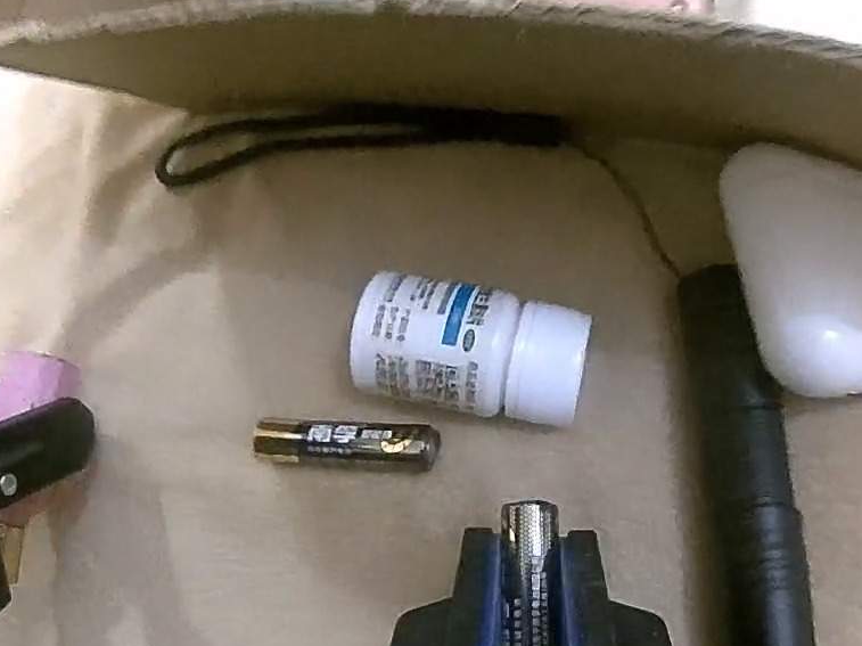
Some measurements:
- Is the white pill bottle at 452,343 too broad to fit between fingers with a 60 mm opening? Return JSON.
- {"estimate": false}
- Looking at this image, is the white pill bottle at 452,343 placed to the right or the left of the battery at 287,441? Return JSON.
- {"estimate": "right"}
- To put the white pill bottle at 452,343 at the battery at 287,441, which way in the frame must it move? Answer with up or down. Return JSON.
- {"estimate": "down"}
